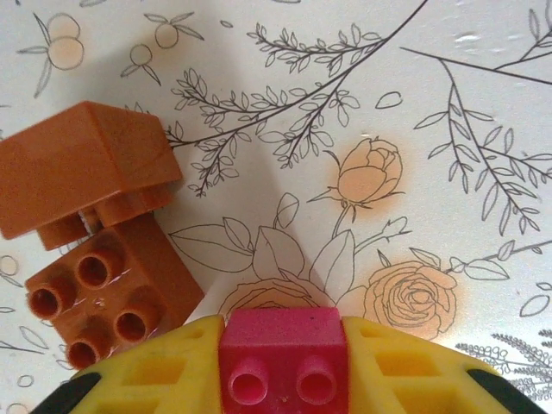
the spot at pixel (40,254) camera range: 107mm
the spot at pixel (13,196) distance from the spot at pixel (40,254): 46mm
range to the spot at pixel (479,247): 93mm
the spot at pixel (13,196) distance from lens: 69mm
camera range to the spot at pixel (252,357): 78mm
